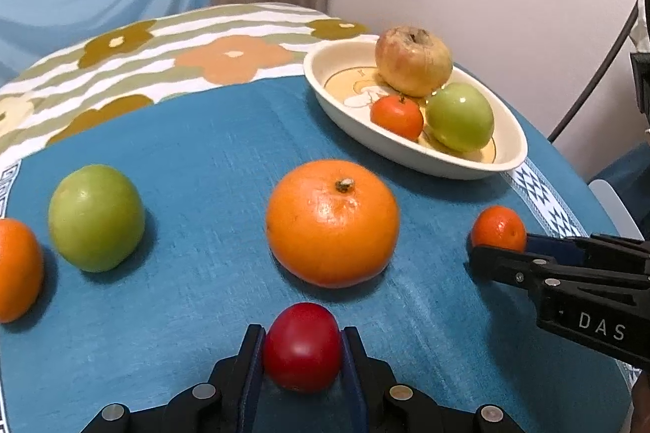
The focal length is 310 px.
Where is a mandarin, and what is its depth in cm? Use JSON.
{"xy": [331, 213], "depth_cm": 11.3}
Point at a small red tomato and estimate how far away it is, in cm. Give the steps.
Location: (303, 339)
Endpoints: (263, 347), (340, 347)
Size in the image = 340 - 263 = 77 px
Real size ≈ 2.7 cm
Depth = focal length * real size / size in the image = 310 * 2.7 / 77 = 10.9 cm
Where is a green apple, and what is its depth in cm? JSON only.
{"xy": [458, 112], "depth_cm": 17.4}
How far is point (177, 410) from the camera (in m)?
0.07
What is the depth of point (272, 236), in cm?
12.4
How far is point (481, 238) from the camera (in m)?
0.15
